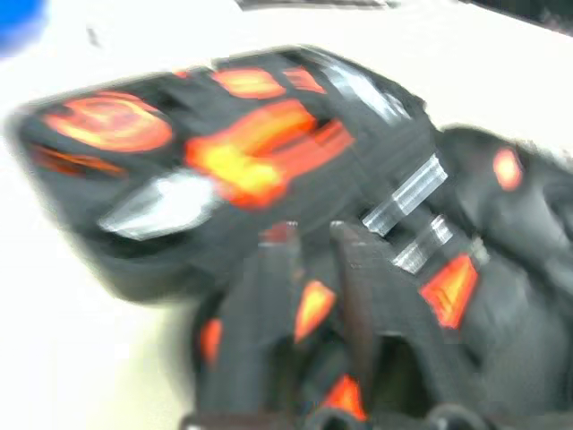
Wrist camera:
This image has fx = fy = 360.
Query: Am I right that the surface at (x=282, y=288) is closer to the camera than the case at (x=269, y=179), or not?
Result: yep
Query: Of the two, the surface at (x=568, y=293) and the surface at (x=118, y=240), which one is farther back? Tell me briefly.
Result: The surface at (x=568, y=293) is further.
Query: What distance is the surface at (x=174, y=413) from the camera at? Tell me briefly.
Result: 115mm from the camera.
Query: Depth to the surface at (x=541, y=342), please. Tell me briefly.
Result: 150mm or so.
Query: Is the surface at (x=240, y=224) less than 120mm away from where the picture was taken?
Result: nope
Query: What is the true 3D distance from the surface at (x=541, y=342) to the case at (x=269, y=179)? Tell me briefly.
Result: approx 140mm
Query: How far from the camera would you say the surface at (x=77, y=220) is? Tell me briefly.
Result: That's 143mm.
